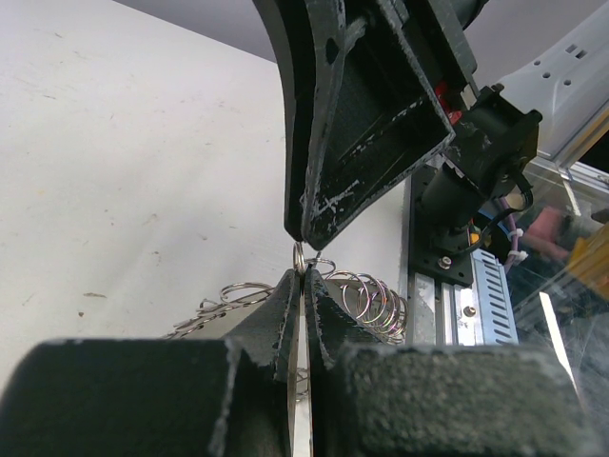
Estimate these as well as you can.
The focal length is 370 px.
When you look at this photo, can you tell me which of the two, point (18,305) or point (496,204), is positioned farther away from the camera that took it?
point (496,204)
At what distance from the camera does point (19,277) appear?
26.4cm
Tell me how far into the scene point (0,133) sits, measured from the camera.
34.8cm
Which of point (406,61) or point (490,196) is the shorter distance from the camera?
point (406,61)
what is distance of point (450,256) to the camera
40.2cm
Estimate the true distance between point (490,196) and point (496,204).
6.0cm
